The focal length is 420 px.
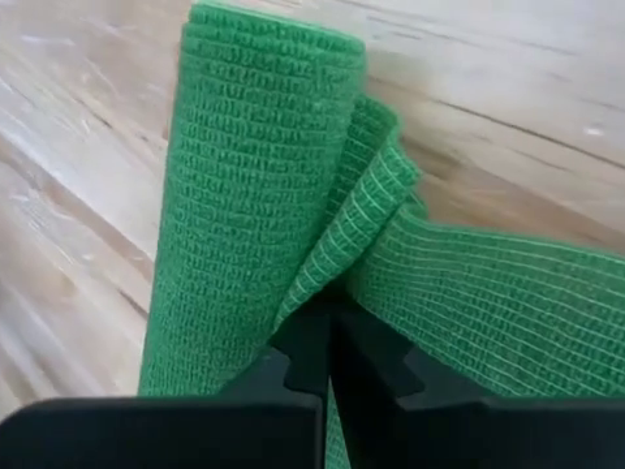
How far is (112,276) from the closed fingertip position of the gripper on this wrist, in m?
0.097

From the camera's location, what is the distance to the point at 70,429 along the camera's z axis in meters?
0.035

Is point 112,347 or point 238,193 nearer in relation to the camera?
point 238,193

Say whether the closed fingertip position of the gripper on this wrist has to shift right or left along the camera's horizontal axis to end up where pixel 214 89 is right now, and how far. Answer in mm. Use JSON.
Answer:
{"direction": "left", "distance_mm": 25}

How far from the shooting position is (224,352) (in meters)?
0.109

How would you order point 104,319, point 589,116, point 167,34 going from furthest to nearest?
point 104,319 → point 167,34 → point 589,116

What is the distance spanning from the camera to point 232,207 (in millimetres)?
94

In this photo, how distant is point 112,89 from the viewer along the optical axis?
13.8cm

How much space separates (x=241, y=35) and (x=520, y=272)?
2.71 inches

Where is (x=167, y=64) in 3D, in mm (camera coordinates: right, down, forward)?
(-43, -50, 122)

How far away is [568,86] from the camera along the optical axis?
0.073 metres

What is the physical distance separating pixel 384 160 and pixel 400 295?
0.093ft

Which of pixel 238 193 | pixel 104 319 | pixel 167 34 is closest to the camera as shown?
pixel 238 193

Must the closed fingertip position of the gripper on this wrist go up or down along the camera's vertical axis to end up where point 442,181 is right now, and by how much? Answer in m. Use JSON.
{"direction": "up", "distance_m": 0.030}

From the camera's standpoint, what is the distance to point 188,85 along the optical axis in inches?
3.57

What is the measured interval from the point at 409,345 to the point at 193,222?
2.20 inches

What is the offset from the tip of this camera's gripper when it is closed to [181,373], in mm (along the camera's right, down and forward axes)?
(-41, 19, 6)

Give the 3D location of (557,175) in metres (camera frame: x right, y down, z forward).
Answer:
(0.043, -0.010, 0.076)

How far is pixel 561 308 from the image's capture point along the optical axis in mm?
74

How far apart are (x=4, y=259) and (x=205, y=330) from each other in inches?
7.01

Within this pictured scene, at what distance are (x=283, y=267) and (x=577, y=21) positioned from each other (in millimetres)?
72

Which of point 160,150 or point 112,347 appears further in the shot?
point 112,347

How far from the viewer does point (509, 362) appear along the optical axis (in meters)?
0.080

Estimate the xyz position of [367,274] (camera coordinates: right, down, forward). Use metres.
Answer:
(0.012, 0.009, 0.095)

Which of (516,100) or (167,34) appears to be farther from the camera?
(167,34)

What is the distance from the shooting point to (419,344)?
0.090 metres

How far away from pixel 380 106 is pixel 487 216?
31 mm
